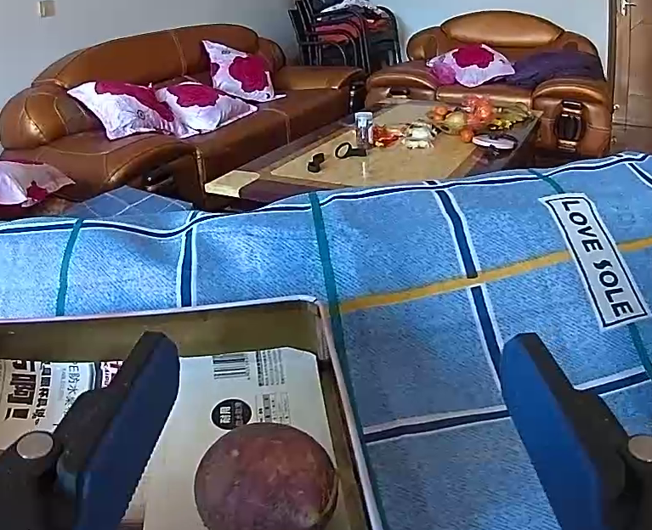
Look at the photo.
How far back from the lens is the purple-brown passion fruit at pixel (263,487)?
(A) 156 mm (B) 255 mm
A
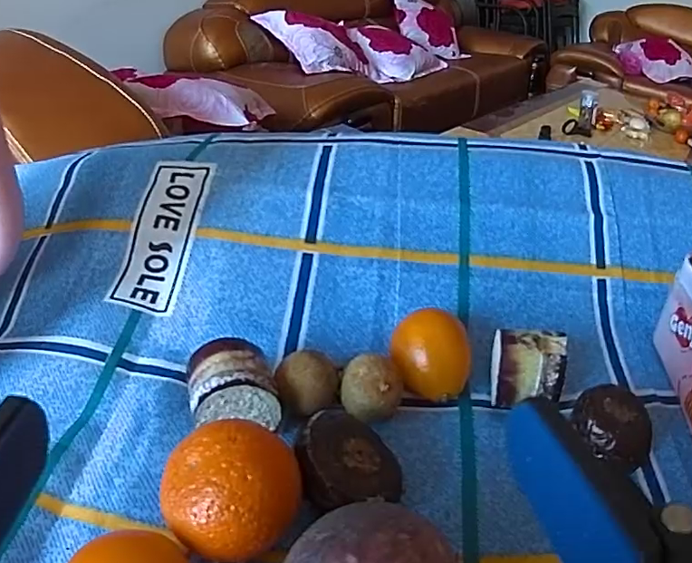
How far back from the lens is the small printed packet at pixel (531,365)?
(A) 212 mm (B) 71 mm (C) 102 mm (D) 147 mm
A
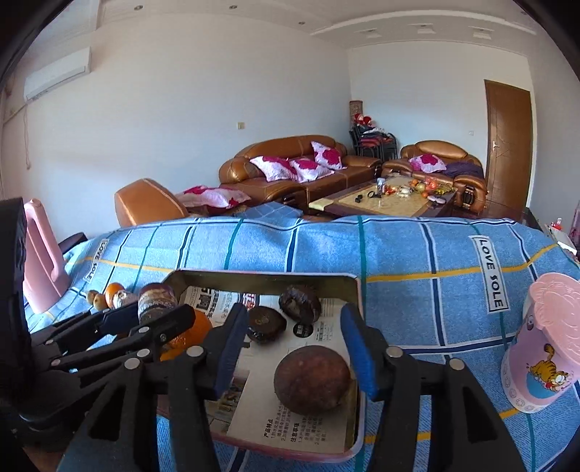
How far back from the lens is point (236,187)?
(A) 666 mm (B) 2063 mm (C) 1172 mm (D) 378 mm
B
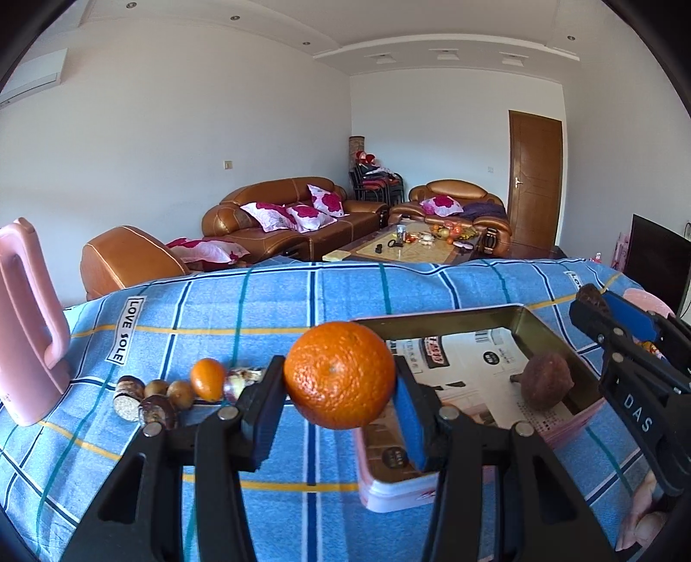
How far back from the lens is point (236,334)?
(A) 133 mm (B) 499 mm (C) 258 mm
C
